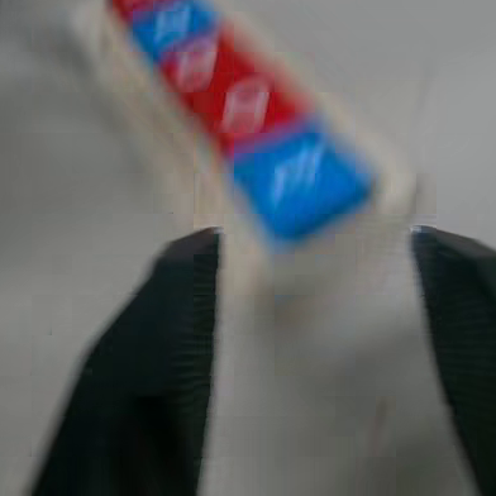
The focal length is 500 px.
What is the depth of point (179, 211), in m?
0.151
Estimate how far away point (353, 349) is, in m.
0.117
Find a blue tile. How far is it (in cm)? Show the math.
Pixel: (297, 180)
Edges: (253, 207), (346, 153)
Apparent size = sqrt((346 - 253)^2 + (207 - 153)^2) = 108 px
Real size ≈ 3.1 cm
Depth = focal length * real size / apparent size = 500 * 3.1 / 108 = 14.4 cm
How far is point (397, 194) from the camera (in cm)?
13.9
